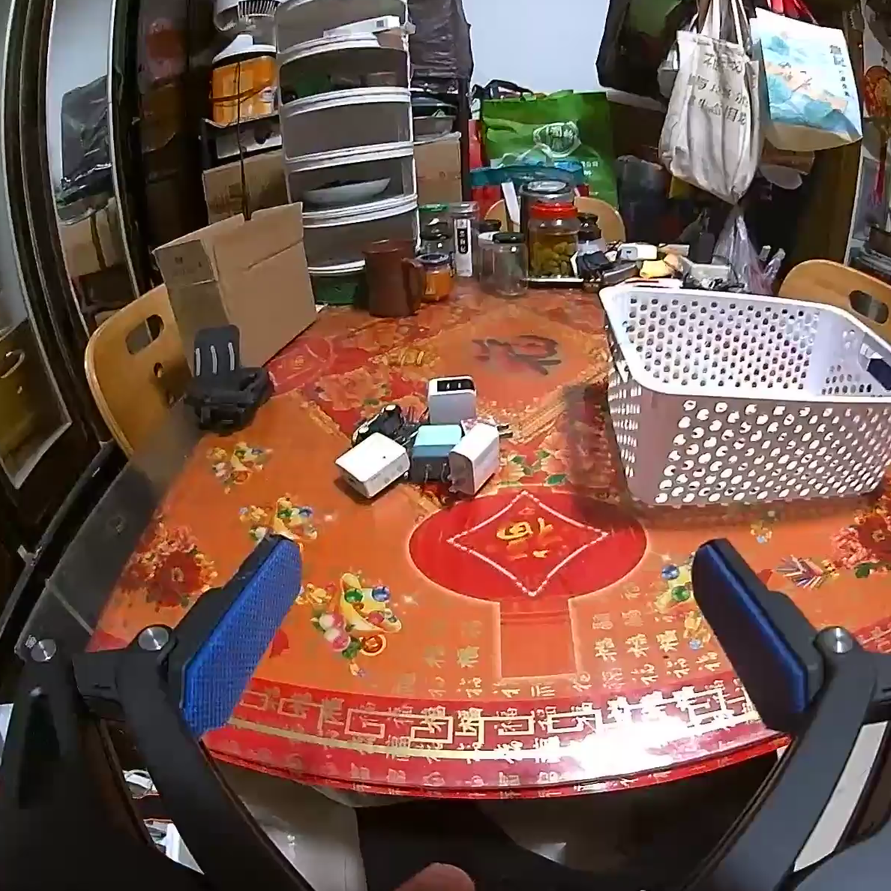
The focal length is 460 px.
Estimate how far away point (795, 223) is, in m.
1.033
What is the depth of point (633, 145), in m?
1.314
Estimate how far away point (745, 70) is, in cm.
72.6
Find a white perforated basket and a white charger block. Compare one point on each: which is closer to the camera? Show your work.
White perforated basket: pixel (736, 398), depth ≈ 27.5 cm
White charger block: pixel (378, 459), depth ≈ 38.6 cm
Comparison: 27.5 < 38.6
Closer to the camera: white perforated basket
